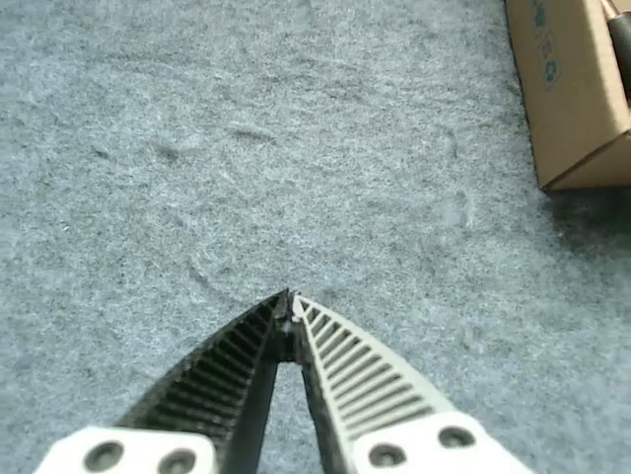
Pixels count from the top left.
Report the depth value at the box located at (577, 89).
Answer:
About 146 millimetres
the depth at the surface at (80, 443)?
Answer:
About 73 millimetres
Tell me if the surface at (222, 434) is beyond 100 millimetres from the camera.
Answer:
No
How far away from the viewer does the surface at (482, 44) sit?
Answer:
About 192 millimetres
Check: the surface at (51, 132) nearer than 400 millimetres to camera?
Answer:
Yes
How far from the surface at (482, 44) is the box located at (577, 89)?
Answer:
About 59 millimetres
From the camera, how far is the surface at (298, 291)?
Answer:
About 171 millimetres
